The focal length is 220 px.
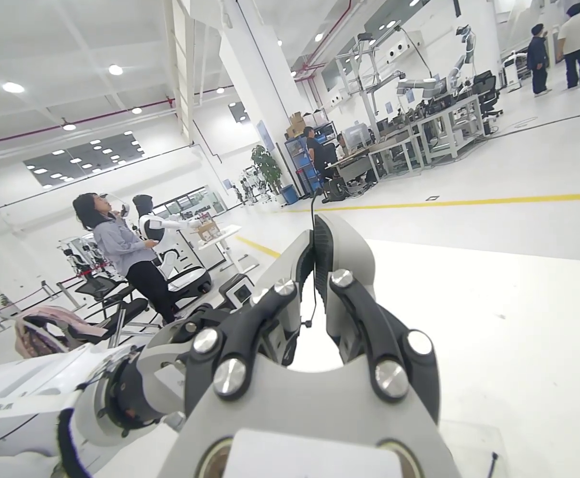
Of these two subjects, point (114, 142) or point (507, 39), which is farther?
point (114, 142)

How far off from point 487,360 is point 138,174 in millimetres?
7715

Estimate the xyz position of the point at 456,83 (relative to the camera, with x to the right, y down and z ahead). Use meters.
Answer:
(2.777, -2.600, 3.100)

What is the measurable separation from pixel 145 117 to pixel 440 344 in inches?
327.27

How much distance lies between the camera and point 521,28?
3546 millimetres

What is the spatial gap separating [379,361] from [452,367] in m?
0.35

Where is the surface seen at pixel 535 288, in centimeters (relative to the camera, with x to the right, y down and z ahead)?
(41.8, 8.4, 32.3)

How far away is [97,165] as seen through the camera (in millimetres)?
6124

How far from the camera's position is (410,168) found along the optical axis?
11.494 feet

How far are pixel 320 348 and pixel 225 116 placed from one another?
25.047ft

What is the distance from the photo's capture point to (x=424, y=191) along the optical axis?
2656 millimetres

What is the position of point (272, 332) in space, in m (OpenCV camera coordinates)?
(-0.006, 0.033, 0.081)

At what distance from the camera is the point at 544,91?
3.67m

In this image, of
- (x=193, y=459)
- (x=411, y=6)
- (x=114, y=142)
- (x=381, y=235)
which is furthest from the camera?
(x=114, y=142)

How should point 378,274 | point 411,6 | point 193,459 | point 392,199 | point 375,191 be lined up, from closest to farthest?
point 193,459 < point 378,274 < point 392,199 < point 375,191 < point 411,6

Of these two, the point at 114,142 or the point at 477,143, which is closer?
the point at 477,143

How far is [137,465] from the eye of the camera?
472mm

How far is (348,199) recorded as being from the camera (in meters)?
4.08

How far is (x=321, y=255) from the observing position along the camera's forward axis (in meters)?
0.11

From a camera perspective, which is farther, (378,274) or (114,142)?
(114,142)

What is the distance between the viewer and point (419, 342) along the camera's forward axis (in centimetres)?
6.6

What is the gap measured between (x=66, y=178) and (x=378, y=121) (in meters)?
7.60

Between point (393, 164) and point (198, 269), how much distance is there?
397.6cm
